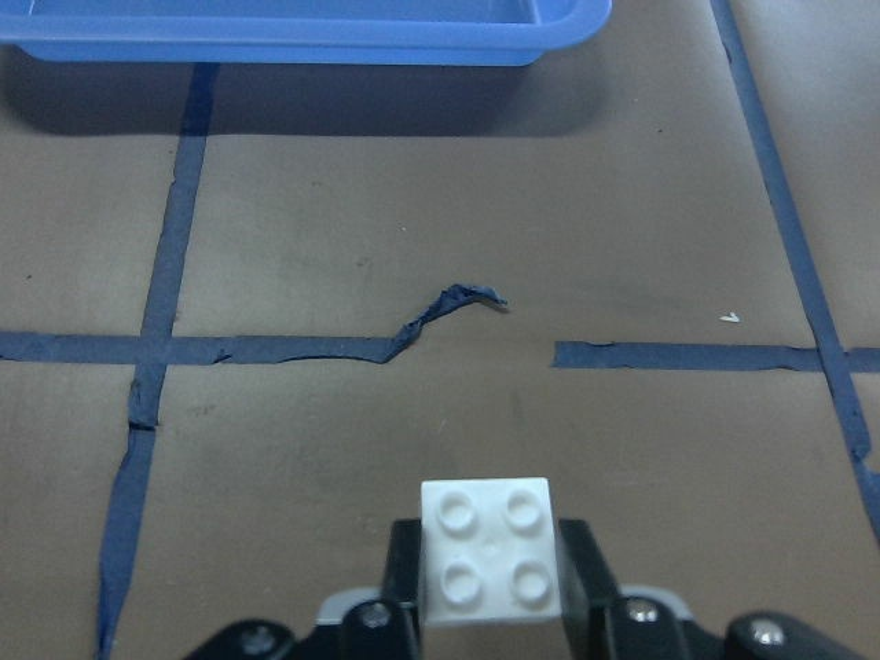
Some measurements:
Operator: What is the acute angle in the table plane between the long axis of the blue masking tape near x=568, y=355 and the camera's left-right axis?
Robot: 1 deg
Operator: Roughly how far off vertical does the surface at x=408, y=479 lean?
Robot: 90 deg
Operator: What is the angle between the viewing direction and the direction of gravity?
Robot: 26 deg
